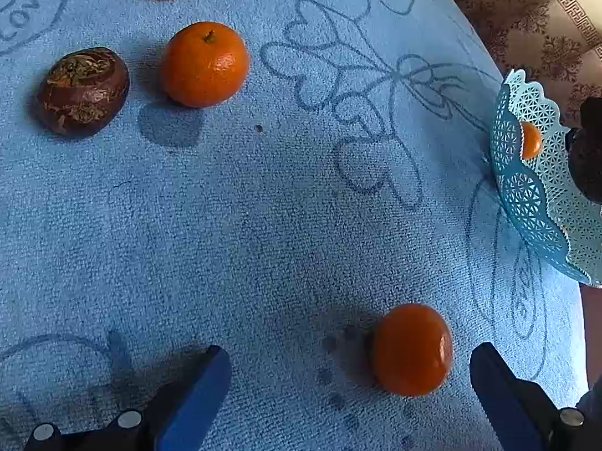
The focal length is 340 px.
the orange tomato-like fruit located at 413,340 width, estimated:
3.5 centimeters
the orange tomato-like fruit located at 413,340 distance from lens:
13.5 centimeters
